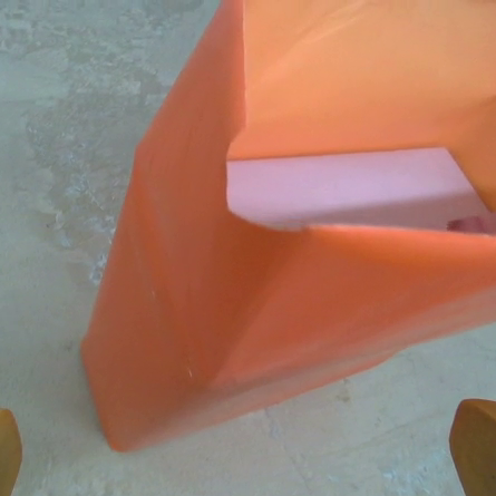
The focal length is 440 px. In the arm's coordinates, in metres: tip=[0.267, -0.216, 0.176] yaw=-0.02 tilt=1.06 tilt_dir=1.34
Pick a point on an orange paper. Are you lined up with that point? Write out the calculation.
Orange paper: pixel (225, 314)
Spot straight below the gripper: (122, 490)
Gap right in the picture: about -0.008 m (as if seen from straight overhead; perspective puts the point's pixel right of the landing spot)
Gap up in the picture: about 0.016 m
Picture right, in the arm's axes = (cos(yaw), sin(yaw)) = (cos(-0.02), sin(-0.02)) = (1.000, -0.020)
Picture up, in the arm's axes = (-sin(yaw), cos(yaw)) = (0.020, 1.000)
Move = gap right * picture right + gap up * picture up = -0.008 * (1.000, -0.020) + 0.016 * (0.020, 1.000) = (-0.008, 0.016) m
Target = tip + move = (0.267, -0.216) + (-0.008, 0.016) = (0.259, -0.200) m
Length of the move = sqrt((-0.008)^2 + 0.016^2) = 0.018 m
Lined up (within 0.02 m)? 0.018 < 0.02, so yes
